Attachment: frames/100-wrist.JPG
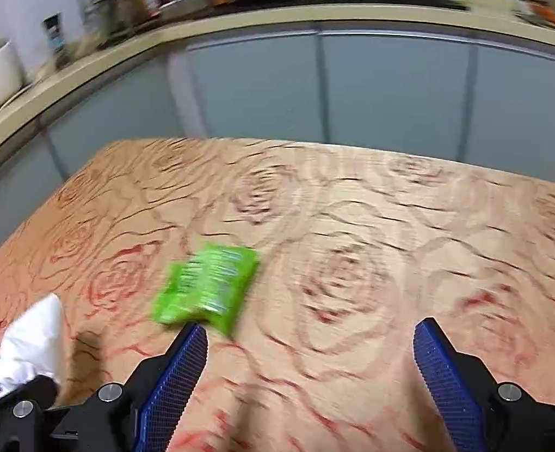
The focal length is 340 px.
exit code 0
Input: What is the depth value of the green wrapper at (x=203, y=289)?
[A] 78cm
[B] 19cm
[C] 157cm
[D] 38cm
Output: [B] 19cm
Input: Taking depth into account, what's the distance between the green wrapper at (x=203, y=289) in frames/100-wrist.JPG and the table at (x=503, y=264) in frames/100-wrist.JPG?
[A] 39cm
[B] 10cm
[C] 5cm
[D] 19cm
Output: [D] 19cm
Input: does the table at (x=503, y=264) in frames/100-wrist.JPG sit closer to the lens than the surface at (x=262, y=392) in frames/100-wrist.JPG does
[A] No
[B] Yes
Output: [A] No
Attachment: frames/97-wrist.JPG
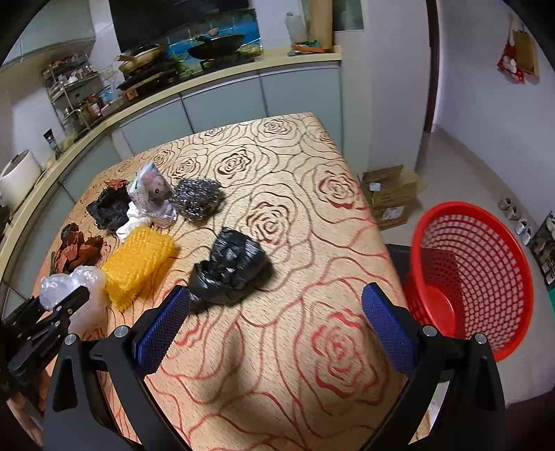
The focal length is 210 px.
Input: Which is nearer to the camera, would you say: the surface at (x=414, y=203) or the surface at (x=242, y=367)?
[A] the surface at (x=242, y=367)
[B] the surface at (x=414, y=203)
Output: [A] the surface at (x=242, y=367)
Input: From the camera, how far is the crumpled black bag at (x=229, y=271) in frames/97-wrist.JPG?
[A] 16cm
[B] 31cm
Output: [A] 16cm
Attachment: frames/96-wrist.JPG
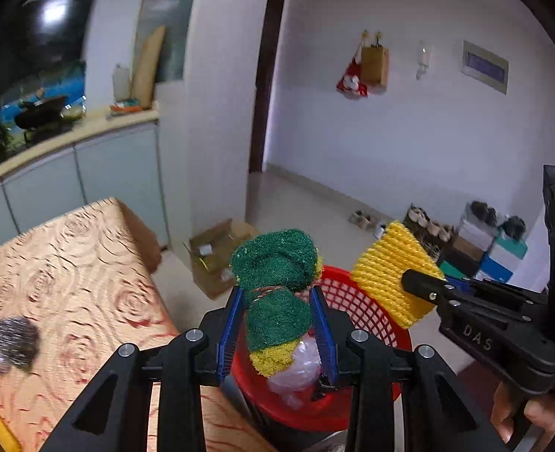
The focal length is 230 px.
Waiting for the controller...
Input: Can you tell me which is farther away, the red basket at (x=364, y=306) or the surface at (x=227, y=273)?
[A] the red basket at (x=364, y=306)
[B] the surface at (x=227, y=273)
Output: [B] the surface at (x=227, y=273)
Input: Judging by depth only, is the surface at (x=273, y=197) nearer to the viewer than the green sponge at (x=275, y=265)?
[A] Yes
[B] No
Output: [B] No
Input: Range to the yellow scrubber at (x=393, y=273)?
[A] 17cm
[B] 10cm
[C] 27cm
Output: [A] 17cm
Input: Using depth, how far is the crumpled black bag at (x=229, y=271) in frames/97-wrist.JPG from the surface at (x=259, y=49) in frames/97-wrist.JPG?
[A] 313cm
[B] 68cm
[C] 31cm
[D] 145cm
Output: [D] 145cm
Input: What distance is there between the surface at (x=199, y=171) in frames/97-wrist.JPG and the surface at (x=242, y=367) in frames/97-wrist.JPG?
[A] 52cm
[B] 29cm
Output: [B] 29cm
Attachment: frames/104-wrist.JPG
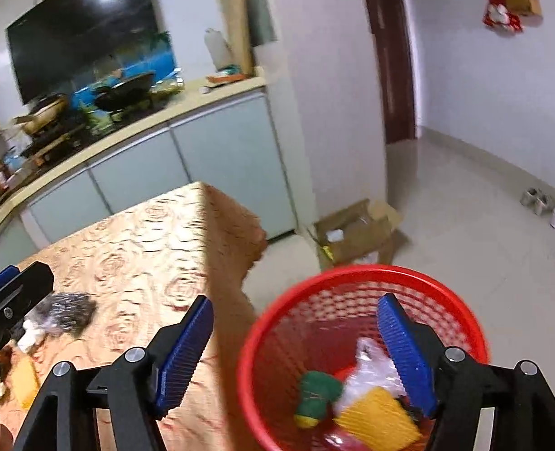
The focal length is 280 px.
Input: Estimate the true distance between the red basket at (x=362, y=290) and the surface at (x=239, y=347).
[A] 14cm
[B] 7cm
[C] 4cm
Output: [A] 14cm
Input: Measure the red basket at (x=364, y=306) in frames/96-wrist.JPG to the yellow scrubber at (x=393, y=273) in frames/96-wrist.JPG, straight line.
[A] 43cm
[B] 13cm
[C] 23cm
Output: [B] 13cm
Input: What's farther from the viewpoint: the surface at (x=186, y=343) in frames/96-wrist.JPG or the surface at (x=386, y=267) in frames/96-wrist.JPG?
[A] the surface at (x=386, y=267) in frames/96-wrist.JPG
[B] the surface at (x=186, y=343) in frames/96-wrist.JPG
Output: [A] the surface at (x=386, y=267) in frames/96-wrist.JPG
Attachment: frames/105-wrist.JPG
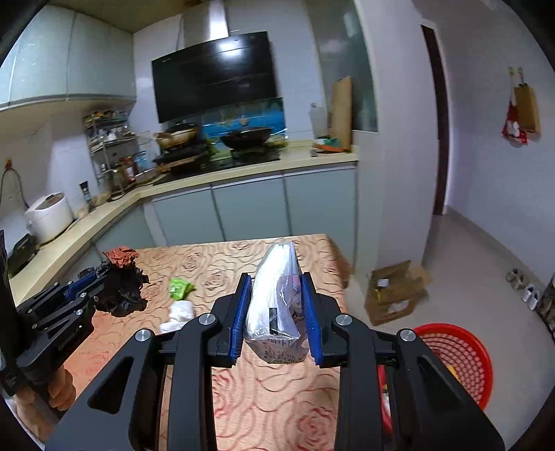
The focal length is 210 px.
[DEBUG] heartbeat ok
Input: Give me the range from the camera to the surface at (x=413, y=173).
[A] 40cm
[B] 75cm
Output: [B] 75cm
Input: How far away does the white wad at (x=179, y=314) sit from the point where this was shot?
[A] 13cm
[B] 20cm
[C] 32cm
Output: [C] 32cm
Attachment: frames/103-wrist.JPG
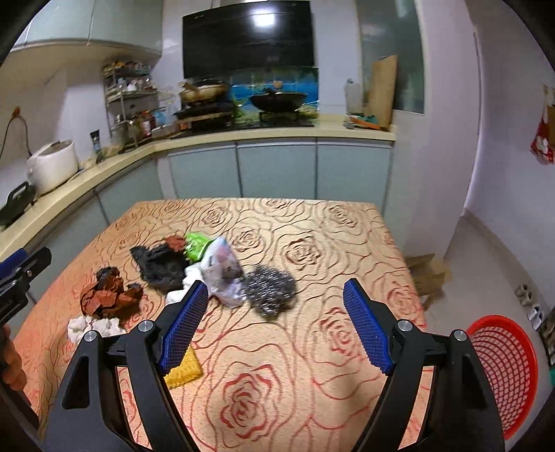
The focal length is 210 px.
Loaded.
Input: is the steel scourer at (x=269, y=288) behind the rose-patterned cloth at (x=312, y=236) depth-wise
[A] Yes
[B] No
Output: [B] No
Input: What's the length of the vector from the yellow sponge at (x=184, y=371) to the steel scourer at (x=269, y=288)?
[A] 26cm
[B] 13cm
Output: [B] 13cm
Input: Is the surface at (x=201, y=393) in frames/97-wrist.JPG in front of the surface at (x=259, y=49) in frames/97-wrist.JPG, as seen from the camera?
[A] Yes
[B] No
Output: [A] Yes
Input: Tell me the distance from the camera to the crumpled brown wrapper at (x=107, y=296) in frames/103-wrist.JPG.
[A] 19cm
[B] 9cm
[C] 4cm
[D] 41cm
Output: [A] 19cm
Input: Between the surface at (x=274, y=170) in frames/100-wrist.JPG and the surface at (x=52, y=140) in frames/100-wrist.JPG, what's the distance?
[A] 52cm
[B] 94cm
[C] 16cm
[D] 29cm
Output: [A] 52cm
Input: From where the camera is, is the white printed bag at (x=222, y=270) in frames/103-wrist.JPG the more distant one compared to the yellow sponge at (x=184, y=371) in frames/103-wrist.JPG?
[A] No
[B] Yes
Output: [B] Yes
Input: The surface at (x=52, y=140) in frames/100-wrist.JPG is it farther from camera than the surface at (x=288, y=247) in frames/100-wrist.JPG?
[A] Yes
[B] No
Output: [A] Yes
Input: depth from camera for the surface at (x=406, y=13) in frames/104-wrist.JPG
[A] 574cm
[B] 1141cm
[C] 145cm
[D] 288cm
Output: [C] 145cm
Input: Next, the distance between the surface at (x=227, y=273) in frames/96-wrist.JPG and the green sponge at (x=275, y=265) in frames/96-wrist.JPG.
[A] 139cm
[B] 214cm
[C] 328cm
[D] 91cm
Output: [D] 91cm
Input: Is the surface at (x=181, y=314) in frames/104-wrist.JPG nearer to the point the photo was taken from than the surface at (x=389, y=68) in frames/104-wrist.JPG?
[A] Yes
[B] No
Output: [A] Yes
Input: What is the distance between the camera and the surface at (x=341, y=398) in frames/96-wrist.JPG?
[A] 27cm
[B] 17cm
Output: [A] 27cm
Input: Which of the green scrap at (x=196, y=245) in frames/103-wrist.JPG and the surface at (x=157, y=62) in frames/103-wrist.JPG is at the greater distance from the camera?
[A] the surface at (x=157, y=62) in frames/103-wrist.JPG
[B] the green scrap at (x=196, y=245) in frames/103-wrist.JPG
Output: [A] the surface at (x=157, y=62) in frames/103-wrist.JPG
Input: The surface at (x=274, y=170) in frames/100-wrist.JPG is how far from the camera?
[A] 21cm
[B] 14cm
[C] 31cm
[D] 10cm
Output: [C] 31cm
